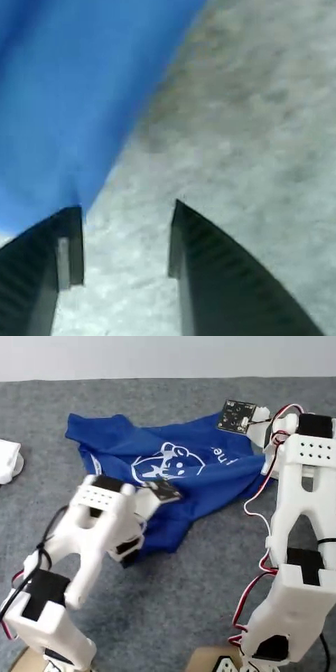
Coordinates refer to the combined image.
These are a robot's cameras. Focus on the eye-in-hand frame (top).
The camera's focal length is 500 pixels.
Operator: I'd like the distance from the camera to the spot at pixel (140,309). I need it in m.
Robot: The depth is 0.171 m.
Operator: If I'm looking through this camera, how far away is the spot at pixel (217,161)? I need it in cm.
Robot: About 14.4 cm from the camera.
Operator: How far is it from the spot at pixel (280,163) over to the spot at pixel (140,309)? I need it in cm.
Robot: 6.7 cm or so.
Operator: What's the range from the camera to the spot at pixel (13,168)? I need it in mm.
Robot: That's 133 mm.
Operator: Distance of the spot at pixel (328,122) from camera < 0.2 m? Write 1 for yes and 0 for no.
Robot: 1
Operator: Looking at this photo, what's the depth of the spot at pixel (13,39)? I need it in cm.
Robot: Somewhere near 11.5 cm.
